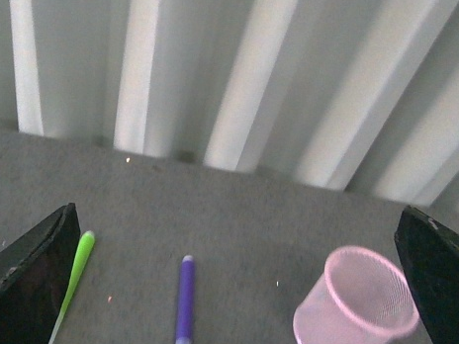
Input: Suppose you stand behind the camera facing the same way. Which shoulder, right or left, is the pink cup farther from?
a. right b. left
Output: b
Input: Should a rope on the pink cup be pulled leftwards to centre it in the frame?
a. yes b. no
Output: a
